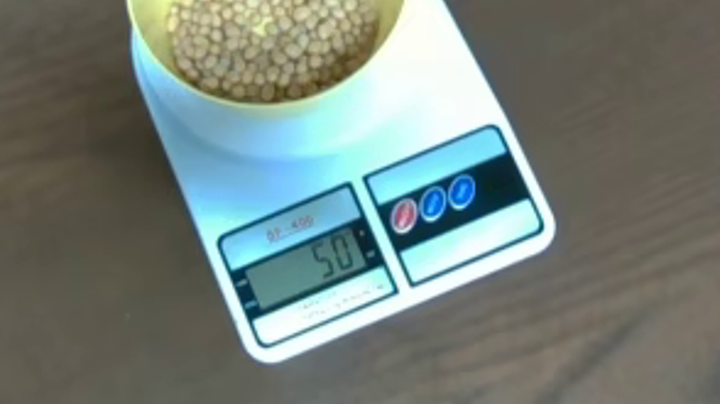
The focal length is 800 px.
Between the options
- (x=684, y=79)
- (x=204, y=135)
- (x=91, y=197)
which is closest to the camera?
(x=204, y=135)

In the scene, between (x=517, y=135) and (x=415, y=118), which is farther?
(x=517, y=135)

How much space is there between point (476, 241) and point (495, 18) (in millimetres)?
123

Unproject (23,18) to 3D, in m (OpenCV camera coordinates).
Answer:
(-0.181, -0.099, 0.410)

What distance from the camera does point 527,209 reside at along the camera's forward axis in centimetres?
37.5

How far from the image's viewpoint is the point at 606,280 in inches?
15.15

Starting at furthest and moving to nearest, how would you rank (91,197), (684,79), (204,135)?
1. (684,79)
2. (91,197)
3. (204,135)

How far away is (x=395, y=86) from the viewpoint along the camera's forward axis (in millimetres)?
376

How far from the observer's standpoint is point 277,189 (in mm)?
366

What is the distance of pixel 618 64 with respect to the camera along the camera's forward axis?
0.417 meters

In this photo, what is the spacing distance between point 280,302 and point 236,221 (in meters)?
0.042

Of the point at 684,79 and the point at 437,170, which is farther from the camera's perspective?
the point at 684,79

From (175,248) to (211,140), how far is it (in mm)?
58

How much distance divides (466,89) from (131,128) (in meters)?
0.166

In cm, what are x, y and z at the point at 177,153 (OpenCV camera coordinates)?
(-8.6, -2.3, 36.7)

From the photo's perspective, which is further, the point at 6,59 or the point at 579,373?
the point at 6,59

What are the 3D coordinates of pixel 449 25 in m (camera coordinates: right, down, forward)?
(0.041, -0.084, 0.394)

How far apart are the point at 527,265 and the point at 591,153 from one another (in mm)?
65

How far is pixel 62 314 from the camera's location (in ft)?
1.200

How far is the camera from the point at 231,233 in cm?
36.0

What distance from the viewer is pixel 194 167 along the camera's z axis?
366mm

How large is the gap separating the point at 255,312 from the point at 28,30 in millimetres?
199

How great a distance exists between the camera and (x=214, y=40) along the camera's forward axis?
0.358m
